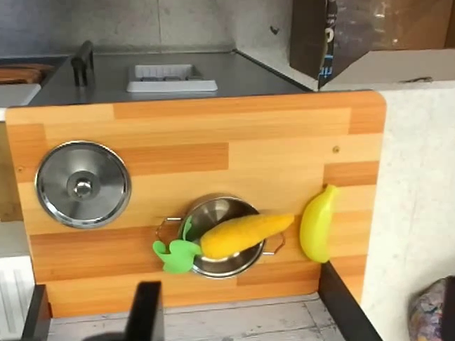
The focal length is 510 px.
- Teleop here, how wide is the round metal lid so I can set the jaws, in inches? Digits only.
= 3.9
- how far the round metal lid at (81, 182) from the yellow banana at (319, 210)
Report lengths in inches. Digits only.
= 10.4
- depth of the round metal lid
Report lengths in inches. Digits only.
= 21.3
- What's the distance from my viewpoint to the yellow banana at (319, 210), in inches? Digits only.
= 23.1
